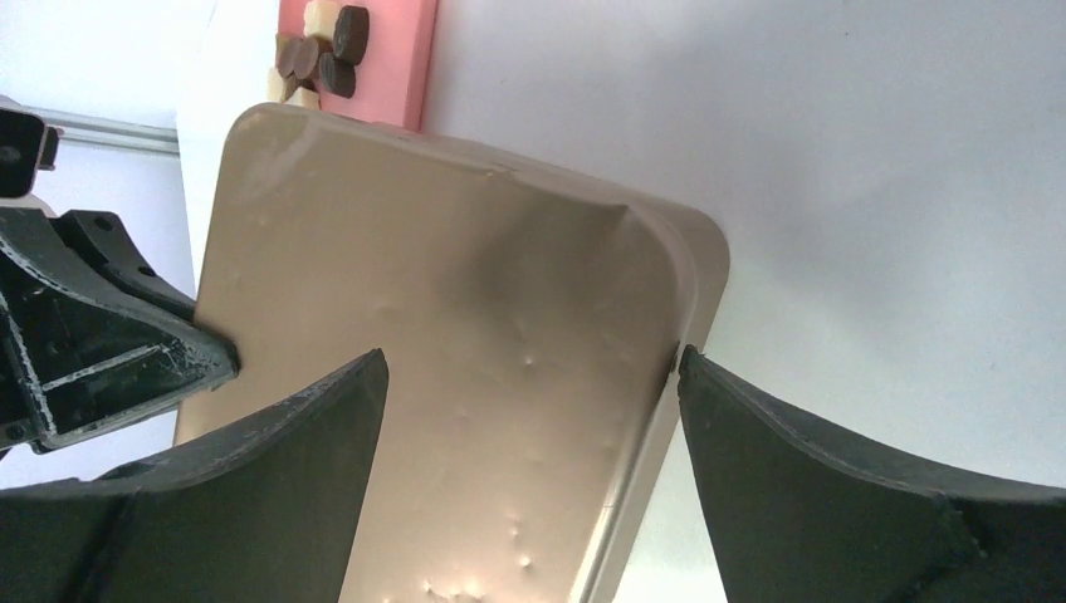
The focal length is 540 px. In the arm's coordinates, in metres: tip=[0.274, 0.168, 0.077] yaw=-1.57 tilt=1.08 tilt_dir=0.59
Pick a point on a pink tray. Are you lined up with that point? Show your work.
Pink tray: at (390, 74)
Going straight down, the gripper lands at: (547, 360)
Gap right in the picture ≈ -0.208 m
Gap up in the picture ≈ 0.147 m
Picture right, in the arm's axes = (cos(yaw), sin(yaw)) = (cos(-1.57), sin(-1.57)) = (0.001, -1.000)
Picture up, in the arm's axes = (-sin(yaw), cos(yaw)) = (1.000, 0.001)
Move = gap right · picture right + gap up · picture up = -0.208 · (0.001, -1.000) + 0.147 · (1.000, 0.001) = (0.147, 0.208) m
Target = tip + move = (0.274, 0.168) + (0.147, 0.208) = (0.421, 0.376) m
Length of the move = √(0.147² + 0.208²) = 0.255 m
Lined up (within 0.02 m)? 0.255 ≥ 0.02, so no
